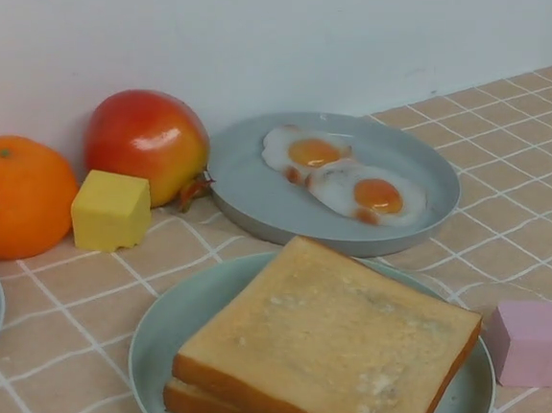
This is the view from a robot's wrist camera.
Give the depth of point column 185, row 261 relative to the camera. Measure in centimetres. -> From where the picture was taken, point column 185, row 261 is about 54 cm away.
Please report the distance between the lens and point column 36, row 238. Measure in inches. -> Point column 36, row 238 is at a depth of 20 in.
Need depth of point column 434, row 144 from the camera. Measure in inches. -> Point column 434, row 144 appears at a camera distance of 28 in.
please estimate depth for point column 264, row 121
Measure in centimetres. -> The z-distance from the camera to point column 264, row 121 is 68 cm.
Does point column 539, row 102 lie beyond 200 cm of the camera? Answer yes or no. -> no
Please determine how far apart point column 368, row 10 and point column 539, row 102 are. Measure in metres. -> The 3D distance between point column 368, row 10 and point column 539, row 102 comes to 0.22 m.
